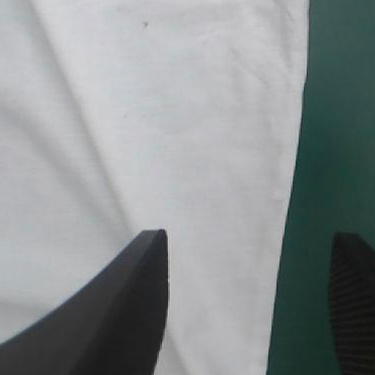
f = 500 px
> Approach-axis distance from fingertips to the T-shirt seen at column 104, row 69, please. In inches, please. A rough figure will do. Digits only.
6
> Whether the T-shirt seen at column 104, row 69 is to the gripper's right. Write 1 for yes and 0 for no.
0
